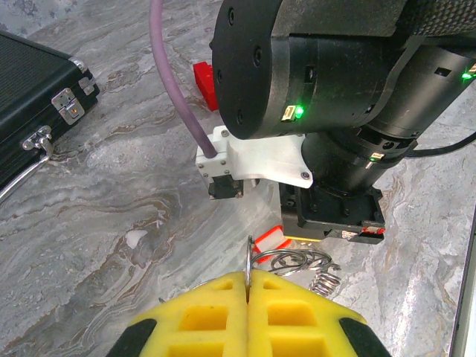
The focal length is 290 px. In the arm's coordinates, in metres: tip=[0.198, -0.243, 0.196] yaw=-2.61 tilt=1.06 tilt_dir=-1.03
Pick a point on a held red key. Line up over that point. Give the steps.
Held red key: at (270, 239)
Going straight down, the gripper lands at: (252, 345)
Offset right in the image ≈ 0.020 m
Offset up in the image ≈ 0.091 m
Image right, in the arm's axes = (cos(yaw), sin(yaw)) = (cos(-2.61), sin(-2.61)) = (-0.862, -0.507)
Image up, in the arm's axes = (-sin(yaw), cos(yaw)) = (0.507, -0.862)
Move = offset right × image right + offset up × image up = 0.020 × (-0.862, -0.507) + 0.091 × (0.507, -0.862) = (0.029, -0.089) m
New position = tip + move = (0.198, -0.243) + (0.029, -0.089) = (0.227, -0.332) m
Distance to move = √(0.029² + (-0.089)²) = 0.094 m
Already lined up (within 0.02 m)? 0.094 ≥ 0.02, so no
